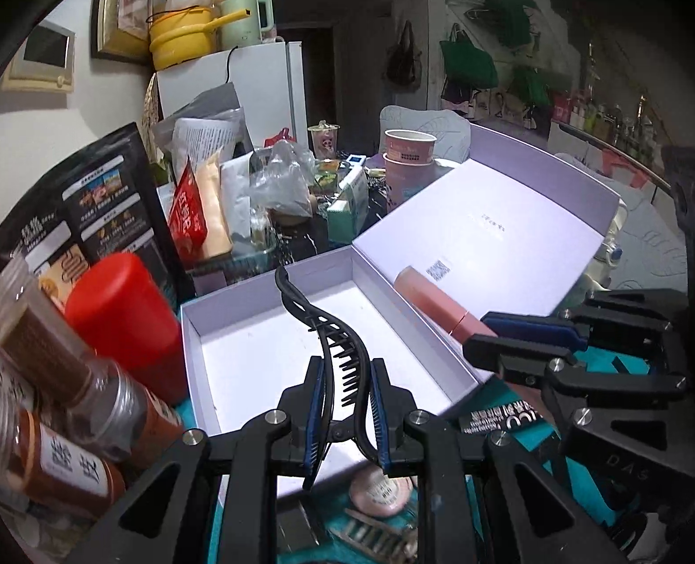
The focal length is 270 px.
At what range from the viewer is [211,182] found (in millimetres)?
343

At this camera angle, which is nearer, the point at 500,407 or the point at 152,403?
the point at 152,403

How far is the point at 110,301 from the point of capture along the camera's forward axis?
154mm

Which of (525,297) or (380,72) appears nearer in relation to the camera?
(525,297)

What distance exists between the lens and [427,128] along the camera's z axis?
69.5cm

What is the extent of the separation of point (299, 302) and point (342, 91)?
3797 mm

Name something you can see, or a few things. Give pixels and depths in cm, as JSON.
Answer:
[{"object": "open pale lilac cardboard box", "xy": [239, 349], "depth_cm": 28.6}, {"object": "red plastic canister", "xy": [124, 314], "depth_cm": 16.5}]

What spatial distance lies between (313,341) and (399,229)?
0.163 meters

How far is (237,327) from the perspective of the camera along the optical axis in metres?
0.310

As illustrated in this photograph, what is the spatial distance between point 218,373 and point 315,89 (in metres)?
3.870

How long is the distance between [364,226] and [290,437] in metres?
0.462

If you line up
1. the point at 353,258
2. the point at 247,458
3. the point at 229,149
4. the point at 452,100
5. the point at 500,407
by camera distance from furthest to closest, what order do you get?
the point at 452,100 > the point at 229,149 > the point at 353,258 > the point at 500,407 > the point at 247,458

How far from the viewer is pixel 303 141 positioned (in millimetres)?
918

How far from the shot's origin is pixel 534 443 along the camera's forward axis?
0.621 ft

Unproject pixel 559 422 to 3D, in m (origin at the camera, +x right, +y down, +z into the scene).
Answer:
(0.071, 0.046, 0.061)

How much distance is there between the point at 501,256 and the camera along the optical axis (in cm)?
24.2

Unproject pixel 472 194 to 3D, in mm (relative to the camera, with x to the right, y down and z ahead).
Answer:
(156, -111, 301)

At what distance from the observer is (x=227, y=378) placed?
0.258 metres
